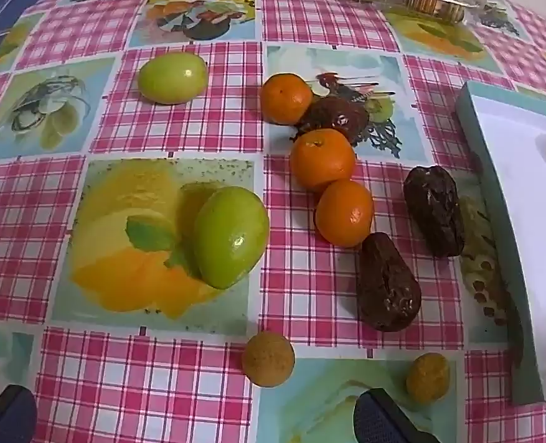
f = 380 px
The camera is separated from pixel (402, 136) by 266mm.
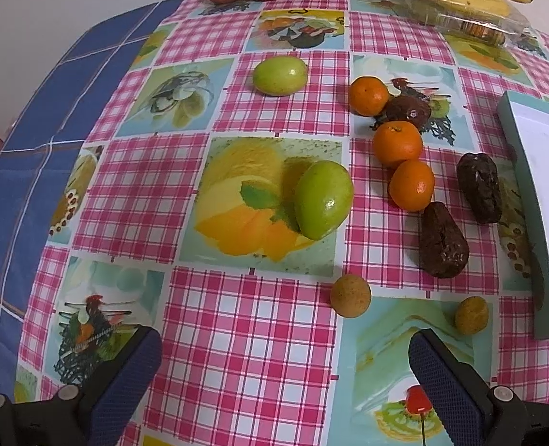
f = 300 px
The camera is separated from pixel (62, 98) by 356mm.
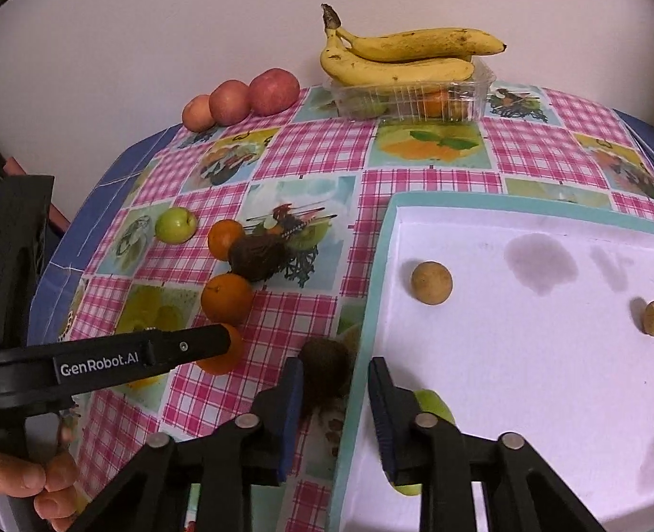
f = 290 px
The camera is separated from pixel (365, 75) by 253mm.
